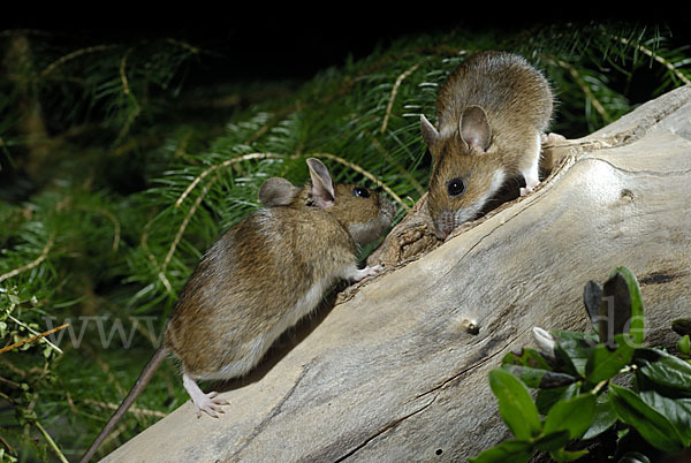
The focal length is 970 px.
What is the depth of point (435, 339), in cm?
24.5
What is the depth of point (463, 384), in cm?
24.2
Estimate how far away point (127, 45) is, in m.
0.385
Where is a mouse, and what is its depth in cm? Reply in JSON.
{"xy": [485, 134], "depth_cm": 30.3}
